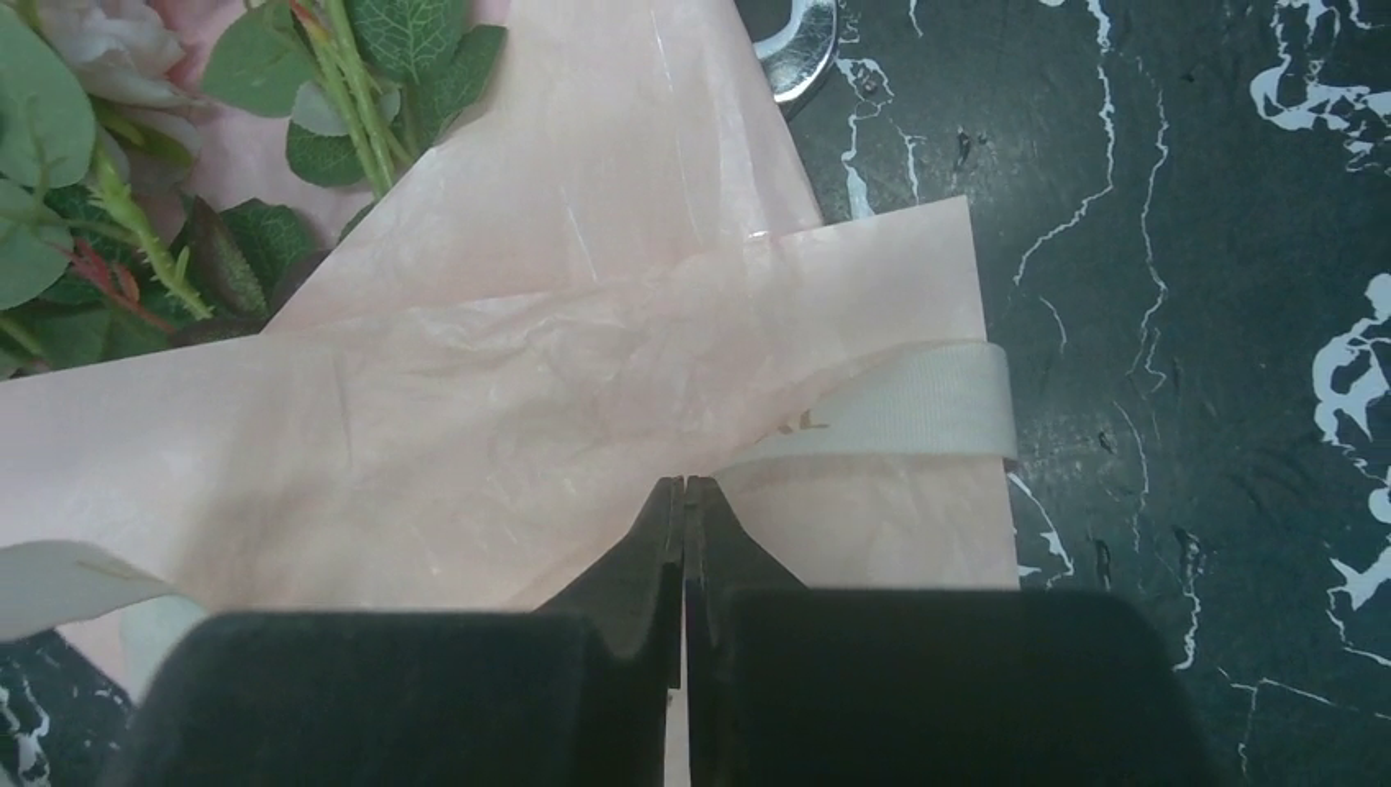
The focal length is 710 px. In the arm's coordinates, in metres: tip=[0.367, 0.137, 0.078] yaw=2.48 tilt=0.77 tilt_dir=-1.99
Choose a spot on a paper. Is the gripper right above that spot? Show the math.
Paper: pixel (586, 310)
Spot straight below the gripper: (710, 466)
Gap right in the image ≈ -0.030 m
Gap up in the image ≈ 0.037 m
Image right, in the arm's axes = (cos(yaw), sin(yaw)) = (cos(2.48), sin(2.48)) = (-0.789, 0.614)
Image up, in the arm's axes = (-sin(yaw), cos(yaw)) = (-0.614, -0.789)
Move = gap right × image right + gap up × image up = -0.030 × (-0.789, 0.614) + 0.037 × (-0.614, -0.789) = (0.001, -0.048) m
New position = tip + move = (0.367, 0.137) + (0.001, -0.048) = (0.368, 0.089) m
Distance to move = √(0.001² + (-0.048)²) = 0.048 m
Lined up (within 0.02 m)? 0.048 ≥ 0.02, so no
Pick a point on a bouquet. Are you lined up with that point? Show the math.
Bouquet: pixel (141, 271)
Spot straight below the gripper: (710, 466)
Gap right in the image ≈ -0.164 m
Gap up in the image ≈ 0.050 m
Image right, in the arm's axes = (cos(yaw), sin(yaw)) = (cos(2.48), sin(2.48)) = (-0.789, 0.614)
Image up, in the arm's axes = (-sin(yaw), cos(yaw)) = (-0.614, -0.789)
Move = gap right × image right + gap up × image up = -0.164 × (-0.789, 0.614) + 0.050 × (-0.614, -0.789) = (0.099, -0.140) m
New position = tip + move = (0.367, 0.137) + (0.099, -0.140) = (0.466, -0.003) m
Distance to move = √(0.099² + (-0.140)²) = 0.171 m
Lined up (within 0.02 m)? 0.171 ≥ 0.02, so no
